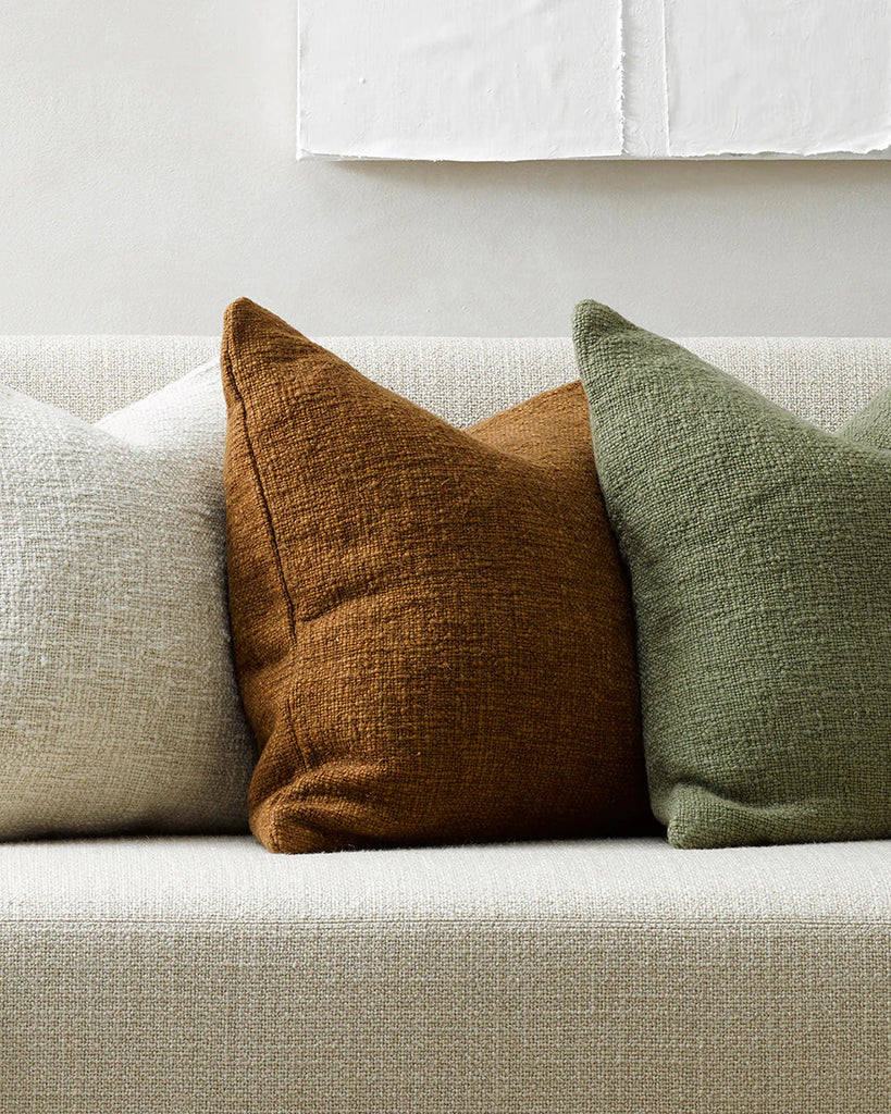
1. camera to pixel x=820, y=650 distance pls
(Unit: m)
1.538 m.
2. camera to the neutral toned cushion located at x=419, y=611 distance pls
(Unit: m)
1.512 m.
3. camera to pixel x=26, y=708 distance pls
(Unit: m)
1.478 m.
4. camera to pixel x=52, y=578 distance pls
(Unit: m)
1.511 m.
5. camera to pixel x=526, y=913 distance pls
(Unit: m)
1.289 m.
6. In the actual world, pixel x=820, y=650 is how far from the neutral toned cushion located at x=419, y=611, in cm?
34.4 cm.
